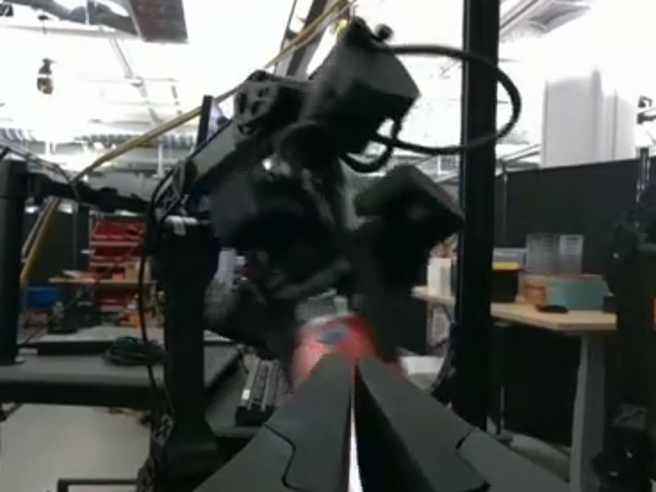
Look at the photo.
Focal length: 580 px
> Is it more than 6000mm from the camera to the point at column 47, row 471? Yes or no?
No
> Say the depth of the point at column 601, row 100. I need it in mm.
I'd estimate 3780mm.
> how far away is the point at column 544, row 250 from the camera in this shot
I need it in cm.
It's about 287.6cm away.
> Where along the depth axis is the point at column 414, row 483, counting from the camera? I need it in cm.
Looks like 6.7cm.
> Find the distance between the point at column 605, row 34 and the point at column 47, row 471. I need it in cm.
approx 420.3cm
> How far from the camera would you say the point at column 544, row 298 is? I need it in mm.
Close to 2614mm.
